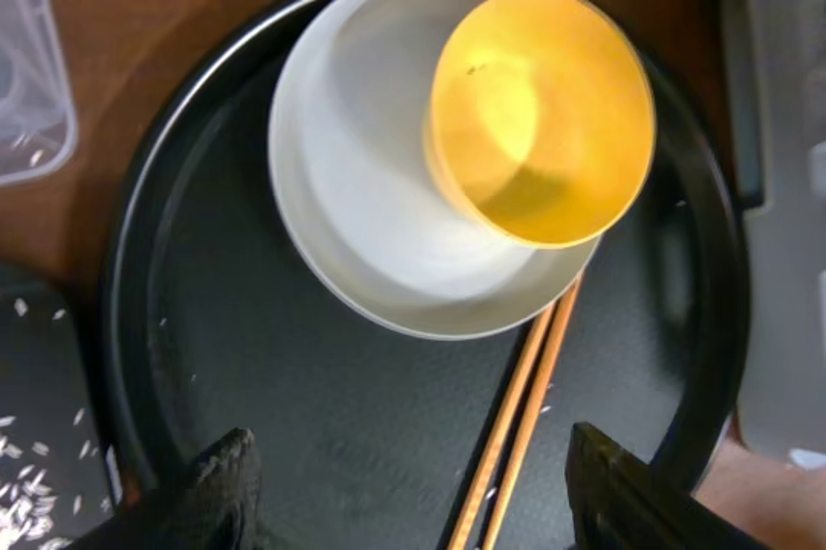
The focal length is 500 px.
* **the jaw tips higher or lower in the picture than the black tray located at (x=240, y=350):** lower
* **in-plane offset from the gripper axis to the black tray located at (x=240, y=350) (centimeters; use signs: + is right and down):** [-9, 7]
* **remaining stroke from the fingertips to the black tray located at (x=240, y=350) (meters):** 0.13
